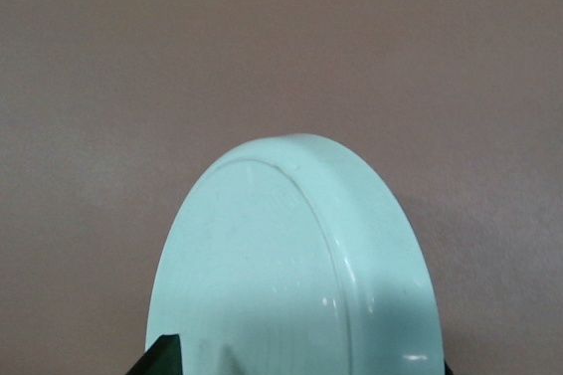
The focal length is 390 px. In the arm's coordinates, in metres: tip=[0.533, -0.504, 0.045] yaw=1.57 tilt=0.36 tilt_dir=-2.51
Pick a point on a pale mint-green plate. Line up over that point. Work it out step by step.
Pale mint-green plate: at (292, 288)
Spot straight below the gripper: (297, 338)
Error right in the image ≈ 0.015 m
Error up in the image ≈ 0.023 m
Image right, in the arm's axes = (cos(yaw), sin(yaw)) = (cos(1.57), sin(1.57)) = (0.001, 1.000)
Image up, in the arm's axes = (-sin(yaw), cos(yaw)) = (-1.000, 0.001)
Move = error right × image right + error up × image up = 0.015 × (0.001, 1.000) + 0.023 × (-1.000, 0.001) = (-0.023, 0.015) m
Target = tip + move = (0.533, -0.504) + (-0.023, 0.015) = (0.510, -0.489) m
Length of the move = √((-0.023)² + 0.015²) = 0.027 m
Already lined up (within 0.02 m)? 0.027 ≥ 0.02, so no
